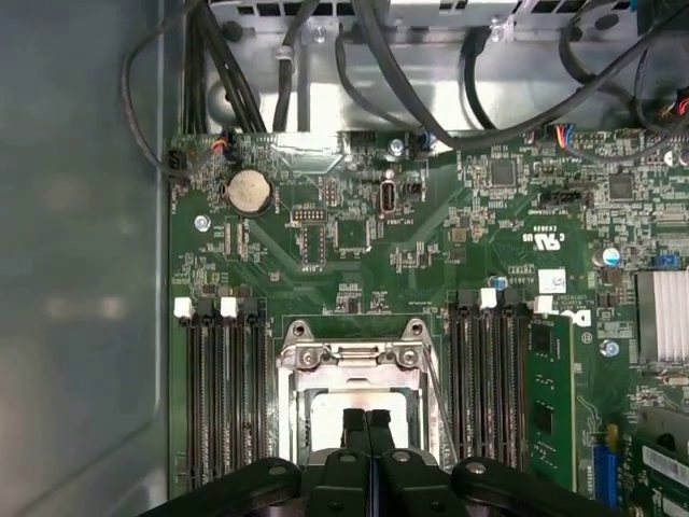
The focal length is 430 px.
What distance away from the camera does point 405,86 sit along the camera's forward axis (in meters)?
0.16

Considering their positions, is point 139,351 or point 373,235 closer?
point 139,351

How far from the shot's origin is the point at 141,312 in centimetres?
18.4

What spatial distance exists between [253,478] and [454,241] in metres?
0.14

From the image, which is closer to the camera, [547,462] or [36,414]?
[36,414]

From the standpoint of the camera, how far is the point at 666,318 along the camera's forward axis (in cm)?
19.4

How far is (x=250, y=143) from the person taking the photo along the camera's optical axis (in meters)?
0.21

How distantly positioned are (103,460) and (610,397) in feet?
0.72

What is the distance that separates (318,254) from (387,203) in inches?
1.61

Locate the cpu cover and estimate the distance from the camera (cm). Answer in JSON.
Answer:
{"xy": [355, 379], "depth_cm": 19.6}

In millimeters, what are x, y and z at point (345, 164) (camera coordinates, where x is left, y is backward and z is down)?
(-2, -208, -48)

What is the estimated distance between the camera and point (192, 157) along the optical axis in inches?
8.21

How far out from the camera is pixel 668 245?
8.09 inches

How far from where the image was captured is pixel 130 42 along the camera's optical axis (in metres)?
0.17

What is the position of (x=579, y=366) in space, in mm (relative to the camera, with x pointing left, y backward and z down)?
(-114, -203, 49)

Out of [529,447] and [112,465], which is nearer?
[112,465]

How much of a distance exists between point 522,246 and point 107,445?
195 millimetres

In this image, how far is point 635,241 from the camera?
206mm
